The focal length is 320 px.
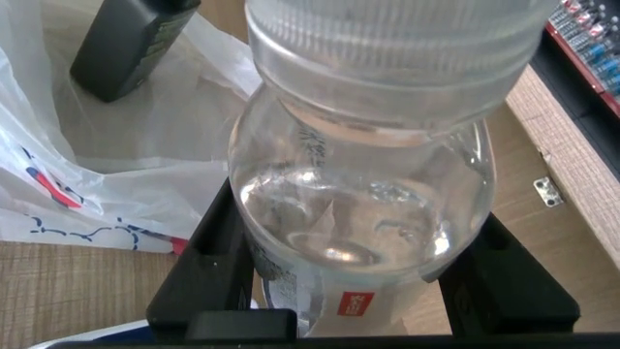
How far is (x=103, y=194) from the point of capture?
0.610 ft

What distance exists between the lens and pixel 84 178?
177 millimetres

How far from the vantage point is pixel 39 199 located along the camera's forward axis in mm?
177

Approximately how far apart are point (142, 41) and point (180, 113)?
0.08m

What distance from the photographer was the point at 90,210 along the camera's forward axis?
7.54 inches

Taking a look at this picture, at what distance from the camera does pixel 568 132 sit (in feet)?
0.71

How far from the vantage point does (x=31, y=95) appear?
0.17m

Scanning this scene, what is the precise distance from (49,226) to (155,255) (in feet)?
0.23

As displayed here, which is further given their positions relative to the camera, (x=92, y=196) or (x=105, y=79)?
(x=105, y=79)

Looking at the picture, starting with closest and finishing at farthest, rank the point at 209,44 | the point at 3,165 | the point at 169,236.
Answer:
the point at 3,165 → the point at 169,236 → the point at 209,44

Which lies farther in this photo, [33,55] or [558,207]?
[558,207]

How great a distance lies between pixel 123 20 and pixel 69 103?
87 mm

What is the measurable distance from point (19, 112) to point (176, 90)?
0.17 metres

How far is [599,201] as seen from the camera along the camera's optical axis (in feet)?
0.67

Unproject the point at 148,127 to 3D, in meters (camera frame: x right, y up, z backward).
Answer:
(-0.142, 0.041, -0.278)

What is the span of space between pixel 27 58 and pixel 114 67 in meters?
0.06

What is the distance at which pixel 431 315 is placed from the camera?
1.126 feet

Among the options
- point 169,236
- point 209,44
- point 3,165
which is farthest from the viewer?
point 209,44

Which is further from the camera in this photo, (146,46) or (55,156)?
(146,46)

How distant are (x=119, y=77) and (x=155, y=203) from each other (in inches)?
4.67

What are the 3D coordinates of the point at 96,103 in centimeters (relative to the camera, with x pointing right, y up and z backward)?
(-18.0, 6.0, -26.5)

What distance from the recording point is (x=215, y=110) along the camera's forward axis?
1.100 ft

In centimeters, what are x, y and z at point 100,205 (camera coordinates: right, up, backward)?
(-12.6, -1.9, -18.9)
